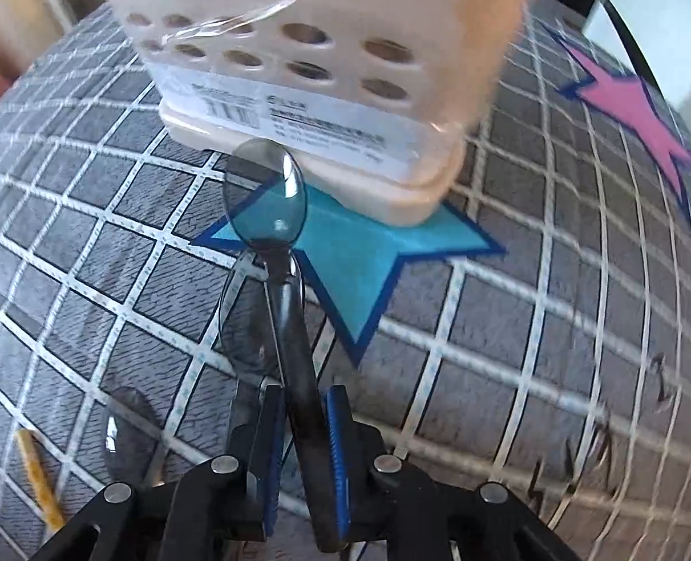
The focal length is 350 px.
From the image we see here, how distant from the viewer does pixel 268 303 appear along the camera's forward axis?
0.13m

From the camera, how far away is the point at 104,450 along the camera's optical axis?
0.362ft

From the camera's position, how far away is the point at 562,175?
6.92 inches

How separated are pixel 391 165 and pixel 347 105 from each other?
3.0 centimetres

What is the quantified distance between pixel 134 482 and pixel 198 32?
175mm

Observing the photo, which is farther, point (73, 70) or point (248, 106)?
point (73, 70)

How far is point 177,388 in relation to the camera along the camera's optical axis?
4.82 inches

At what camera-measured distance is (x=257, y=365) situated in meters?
0.13

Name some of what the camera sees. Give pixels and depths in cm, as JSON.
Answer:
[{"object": "cream utensil caddy", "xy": [312, 52], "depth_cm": 8.8}, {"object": "dark spoon", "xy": [281, 239], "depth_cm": 14.1}, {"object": "checked tablecloth", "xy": [540, 320], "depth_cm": 14.3}, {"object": "blue star", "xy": [369, 257], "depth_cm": 14.8}]

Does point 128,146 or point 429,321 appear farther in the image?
point 128,146

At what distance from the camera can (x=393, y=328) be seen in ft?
0.45

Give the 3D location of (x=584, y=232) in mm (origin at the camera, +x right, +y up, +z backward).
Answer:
(135, 29, -163)

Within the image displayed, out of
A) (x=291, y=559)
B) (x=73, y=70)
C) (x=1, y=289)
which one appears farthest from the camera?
(x=73, y=70)

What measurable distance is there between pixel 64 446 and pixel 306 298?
133 mm

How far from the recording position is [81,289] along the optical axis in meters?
0.14

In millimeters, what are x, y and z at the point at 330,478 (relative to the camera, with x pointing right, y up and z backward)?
(-4, -68, -108)

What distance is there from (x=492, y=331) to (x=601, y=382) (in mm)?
69

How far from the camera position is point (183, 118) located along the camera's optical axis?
0.15 meters
